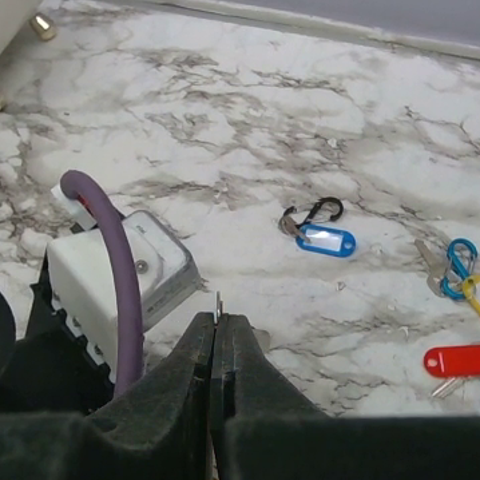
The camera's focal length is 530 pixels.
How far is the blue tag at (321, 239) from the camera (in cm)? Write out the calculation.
Physical size ~ 4.3 cm
Opposite edges: (303, 236), (356, 246)
Apparent size = sqrt((356 - 303)**2 + (246 - 236)**2) = 54 px
Depth = focal length * physical size / apparent size = 530 * 4.3 / 54 = 42.2 cm
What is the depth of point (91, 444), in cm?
3.4
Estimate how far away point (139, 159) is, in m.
0.502
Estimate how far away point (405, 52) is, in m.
0.544
